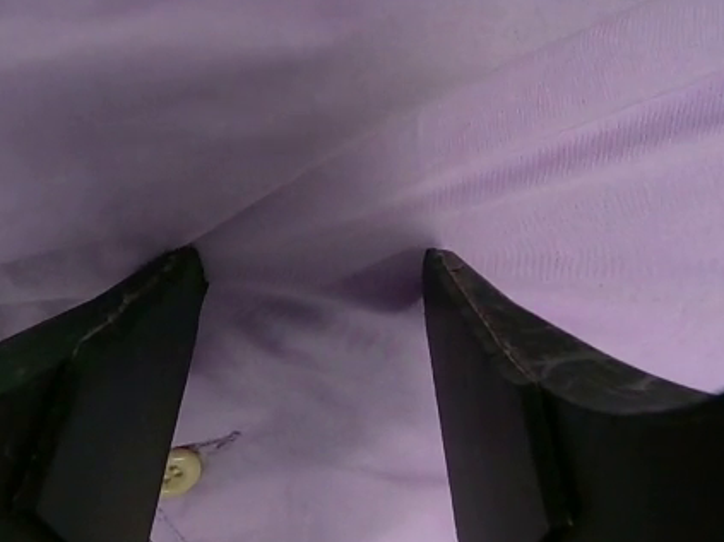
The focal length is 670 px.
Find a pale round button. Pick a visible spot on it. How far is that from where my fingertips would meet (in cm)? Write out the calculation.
Where the fingertips would meet: pixel (305, 265), depth ≈ 14.9 cm
Pale round button: pixel (183, 464), depth ≈ 15.7 cm
Ahead = object depth − fingertip depth = 15.7 − 14.9 = 0.8 cm
Right of the fingertips ≈ -2.9 cm
Down from the fingertips ≈ 4.8 cm
Total distance = √(ahead² + right² + down²) = √(0.8² + (-2.9)² + 4.8²) = 5.7 cm
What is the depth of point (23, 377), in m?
0.076
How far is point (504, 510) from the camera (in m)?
0.080
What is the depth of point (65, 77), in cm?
12.3
